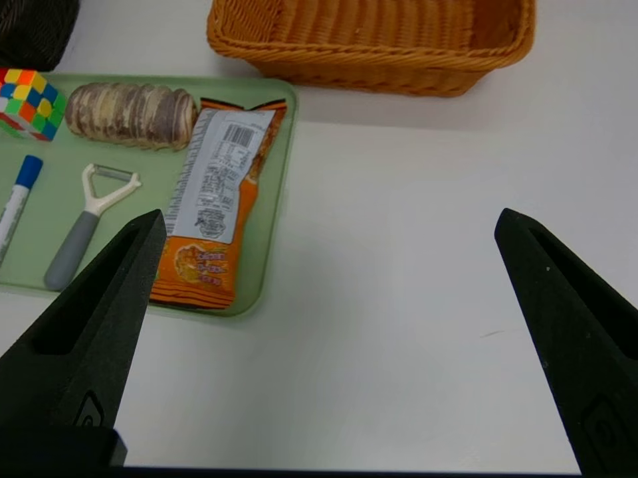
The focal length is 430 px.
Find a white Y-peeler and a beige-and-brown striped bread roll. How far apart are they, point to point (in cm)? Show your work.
White Y-peeler: pixel (74, 244), depth ≈ 42.4 cm
Beige-and-brown striped bread roll: pixel (124, 113), depth ≈ 44.3 cm
Offset across the image ≈ 14.1 cm
Depth offset = 44.3 − 42.4 = 1.9 cm
Distance = √(offset across the image² + depth offset²) = √(14.1² + 1.9²) = 14.2 cm
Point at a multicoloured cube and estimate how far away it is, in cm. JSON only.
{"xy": [24, 103], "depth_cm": 45.0}
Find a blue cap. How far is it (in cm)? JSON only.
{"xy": [30, 171], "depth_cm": 47.0}
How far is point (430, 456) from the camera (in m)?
0.331
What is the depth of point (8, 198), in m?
0.473
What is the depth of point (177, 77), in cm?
48.9
